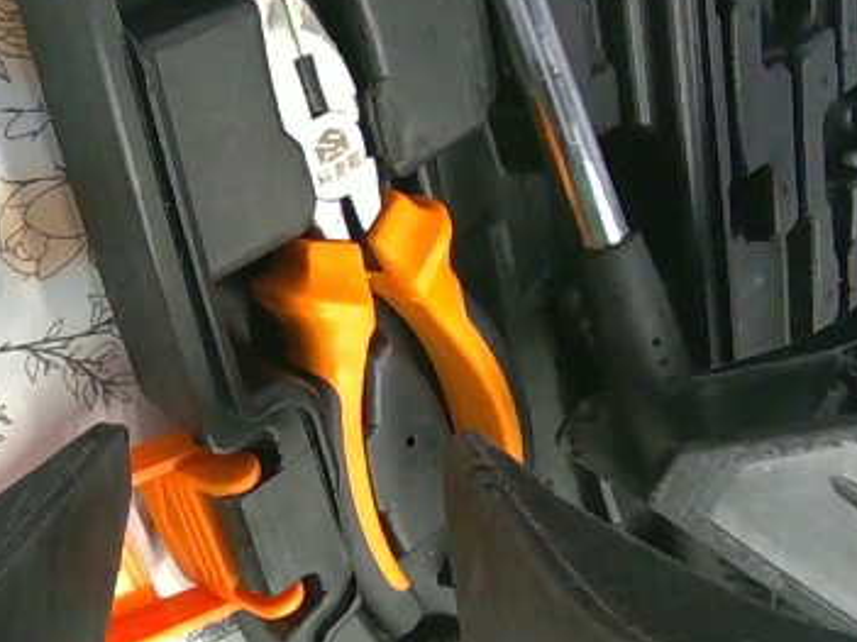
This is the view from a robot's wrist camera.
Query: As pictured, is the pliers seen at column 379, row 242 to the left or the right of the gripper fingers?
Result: Right.
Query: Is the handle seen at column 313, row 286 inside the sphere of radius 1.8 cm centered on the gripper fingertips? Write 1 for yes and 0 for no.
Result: 0
